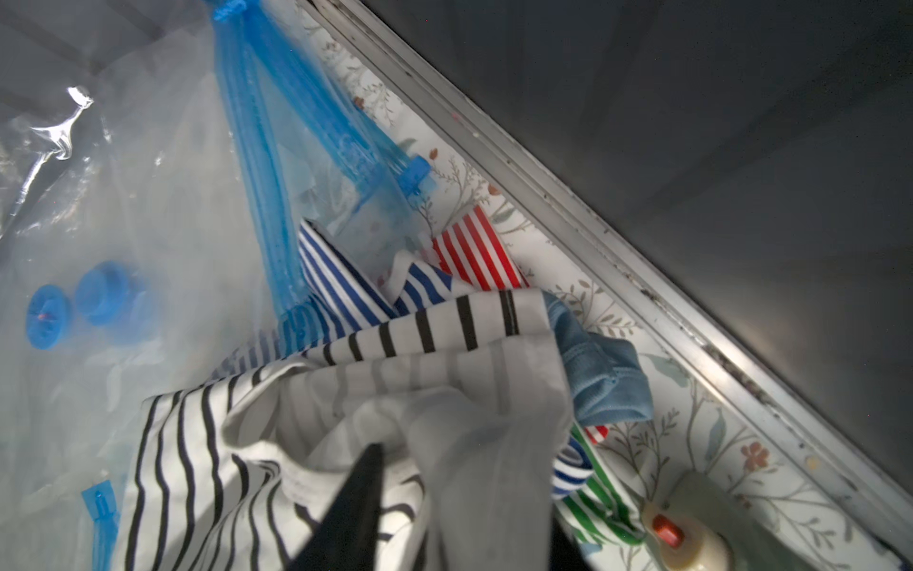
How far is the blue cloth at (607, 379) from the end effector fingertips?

0.100 m

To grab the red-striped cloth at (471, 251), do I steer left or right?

Right

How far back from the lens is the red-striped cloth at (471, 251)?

0.216 m

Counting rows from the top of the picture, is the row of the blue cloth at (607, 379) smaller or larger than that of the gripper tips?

Smaller

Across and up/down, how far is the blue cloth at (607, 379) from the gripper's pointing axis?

Right: 0.079 m and down: 0.021 m

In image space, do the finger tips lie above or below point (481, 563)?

Above

